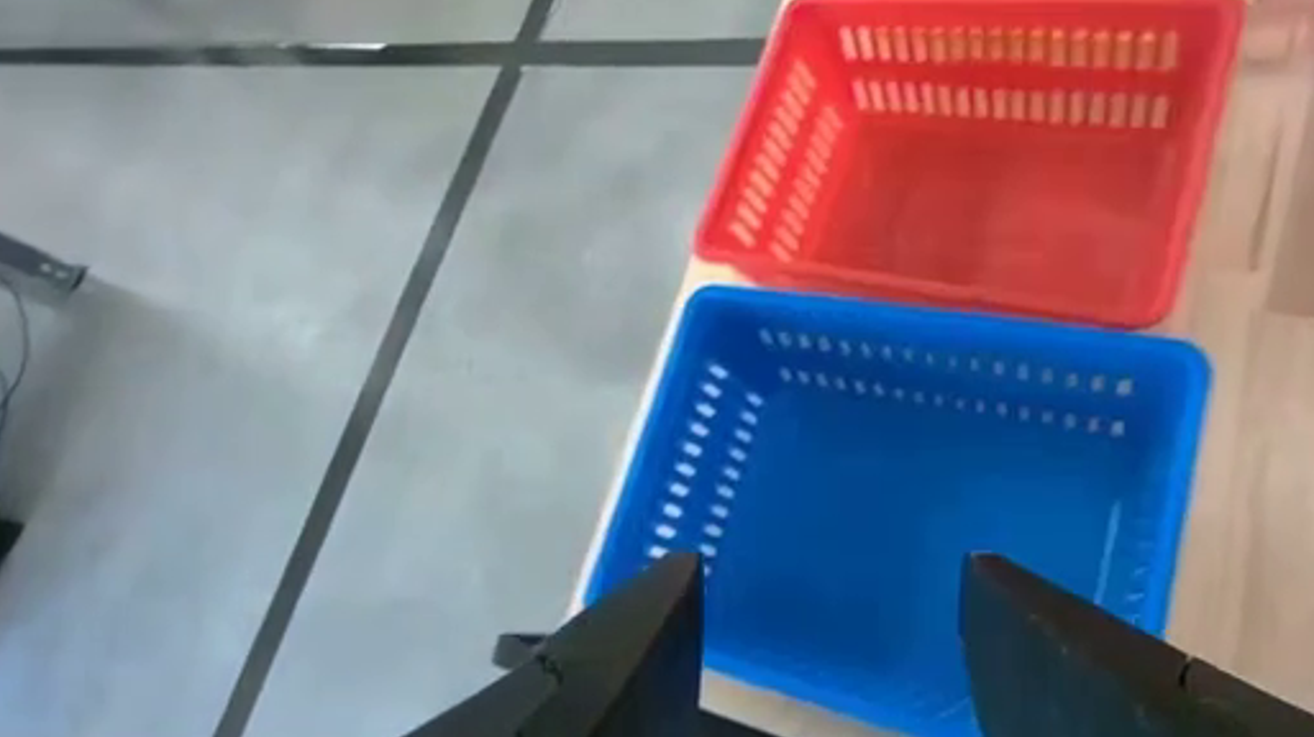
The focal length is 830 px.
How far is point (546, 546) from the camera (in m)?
1.54
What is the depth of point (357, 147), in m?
2.17
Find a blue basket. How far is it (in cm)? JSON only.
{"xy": [882, 438], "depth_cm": 29.5}
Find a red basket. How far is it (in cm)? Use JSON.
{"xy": [966, 162], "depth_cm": 32.8}
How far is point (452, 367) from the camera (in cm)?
177.8
